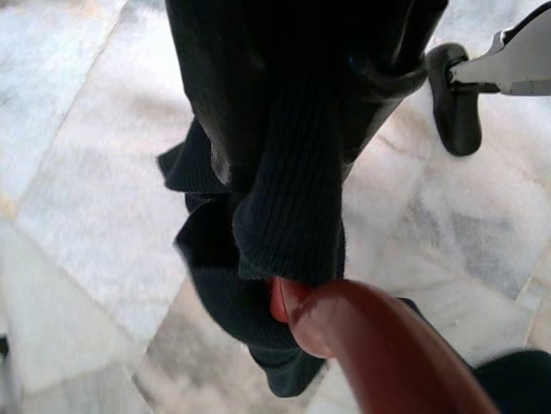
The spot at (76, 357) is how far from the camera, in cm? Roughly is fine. 62 cm
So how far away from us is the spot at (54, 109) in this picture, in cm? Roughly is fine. 59 cm
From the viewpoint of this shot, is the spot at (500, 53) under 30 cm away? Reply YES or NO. NO
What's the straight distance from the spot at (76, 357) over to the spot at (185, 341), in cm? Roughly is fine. 20 cm
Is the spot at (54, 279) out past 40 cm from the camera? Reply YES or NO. YES
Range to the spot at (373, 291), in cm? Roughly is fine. 6 cm
